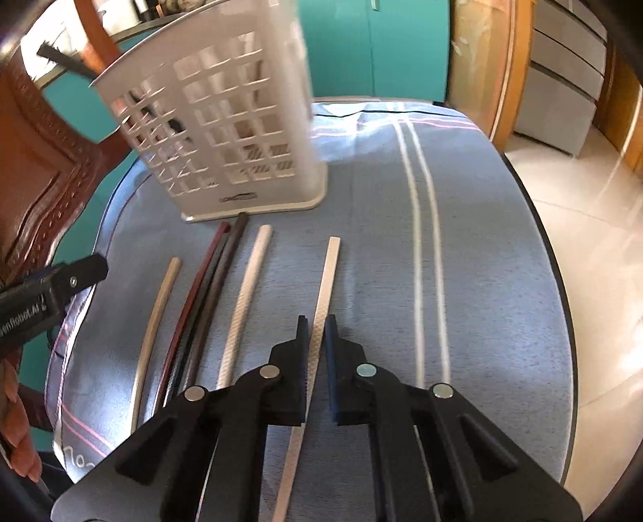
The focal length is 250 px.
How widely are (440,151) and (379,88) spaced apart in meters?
1.376

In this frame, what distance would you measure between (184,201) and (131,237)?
81 millimetres

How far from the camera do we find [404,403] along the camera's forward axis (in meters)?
0.063

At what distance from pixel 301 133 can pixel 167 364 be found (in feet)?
0.571

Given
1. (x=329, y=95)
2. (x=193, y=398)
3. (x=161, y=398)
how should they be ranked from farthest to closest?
(x=329, y=95) > (x=161, y=398) > (x=193, y=398)

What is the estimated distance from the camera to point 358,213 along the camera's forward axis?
0.575ft

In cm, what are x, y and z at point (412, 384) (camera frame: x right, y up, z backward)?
(4.9, -6.3, -10.8)

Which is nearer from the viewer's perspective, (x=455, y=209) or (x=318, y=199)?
(x=455, y=209)

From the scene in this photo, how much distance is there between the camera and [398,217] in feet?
0.540

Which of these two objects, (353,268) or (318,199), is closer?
(353,268)

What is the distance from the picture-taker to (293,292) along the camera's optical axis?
151 mm

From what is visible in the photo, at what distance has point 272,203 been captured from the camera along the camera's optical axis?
0.191 m

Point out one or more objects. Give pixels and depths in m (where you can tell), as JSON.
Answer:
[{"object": "pale floor", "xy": [595, 225]}, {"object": "white basket", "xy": [225, 133], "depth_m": 0.135}]

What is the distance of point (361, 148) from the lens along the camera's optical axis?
0.213m

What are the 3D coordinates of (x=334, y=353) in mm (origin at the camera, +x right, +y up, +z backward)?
(7, -37, -94)

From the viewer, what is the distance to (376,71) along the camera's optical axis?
42.22 inches

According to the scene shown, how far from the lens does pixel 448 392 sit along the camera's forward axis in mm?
64

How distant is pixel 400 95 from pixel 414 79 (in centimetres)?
14.5
